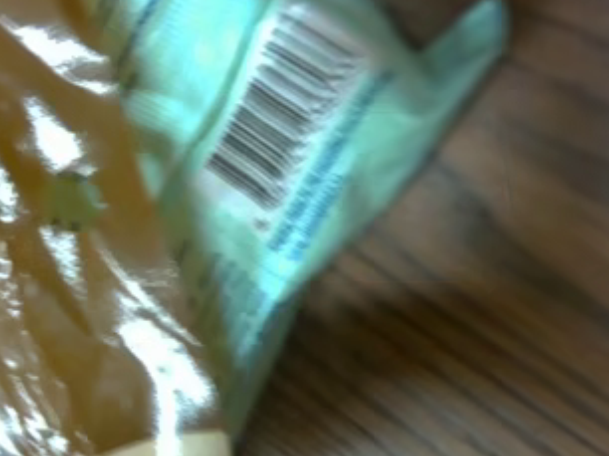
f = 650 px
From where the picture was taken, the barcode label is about 8 cm away.
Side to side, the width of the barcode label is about 1 cm.
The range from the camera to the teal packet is 8 cm.
